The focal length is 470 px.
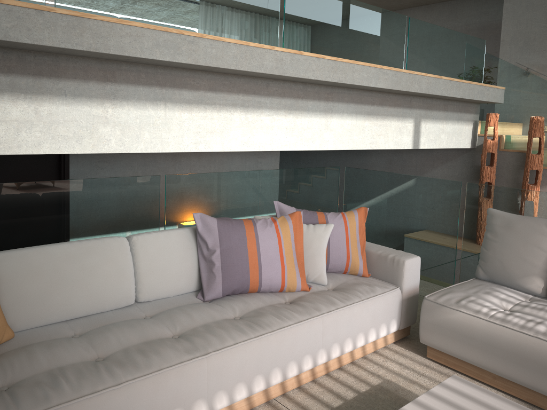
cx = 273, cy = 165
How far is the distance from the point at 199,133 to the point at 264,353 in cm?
163

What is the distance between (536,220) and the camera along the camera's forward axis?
10.2ft

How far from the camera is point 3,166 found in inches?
164

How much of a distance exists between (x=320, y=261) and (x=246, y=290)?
56 cm

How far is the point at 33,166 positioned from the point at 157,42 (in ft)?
7.55

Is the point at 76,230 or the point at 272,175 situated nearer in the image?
the point at 76,230

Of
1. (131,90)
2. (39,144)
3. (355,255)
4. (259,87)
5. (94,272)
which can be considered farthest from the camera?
(259,87)

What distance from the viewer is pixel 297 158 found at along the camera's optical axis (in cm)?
864

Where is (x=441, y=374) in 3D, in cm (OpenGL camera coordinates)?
(98, -123, -277)

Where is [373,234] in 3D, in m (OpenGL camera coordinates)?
(1.03, -0.72, -4.89)

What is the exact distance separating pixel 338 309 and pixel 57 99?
79.1 inches

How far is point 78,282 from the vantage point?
7.90ft

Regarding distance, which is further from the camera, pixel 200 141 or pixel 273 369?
pixel 200 141

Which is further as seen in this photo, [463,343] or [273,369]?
[463,343]

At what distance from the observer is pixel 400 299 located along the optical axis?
3.06 meters

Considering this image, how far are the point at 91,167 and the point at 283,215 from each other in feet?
7.84

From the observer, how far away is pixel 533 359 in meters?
2.42

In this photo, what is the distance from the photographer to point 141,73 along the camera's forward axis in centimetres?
303

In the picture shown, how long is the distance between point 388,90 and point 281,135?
1.27m

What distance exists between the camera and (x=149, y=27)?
2.72 meters

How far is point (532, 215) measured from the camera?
3.71 metres

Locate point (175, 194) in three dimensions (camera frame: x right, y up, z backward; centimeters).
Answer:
(-80, -24, -386)

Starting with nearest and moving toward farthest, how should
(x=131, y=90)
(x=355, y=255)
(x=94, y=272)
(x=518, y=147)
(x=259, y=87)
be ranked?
(x=94, y=272) → (x=131, y=90) → (x=355, y=255) → (x=259, y=87) → (x=518, y=147)
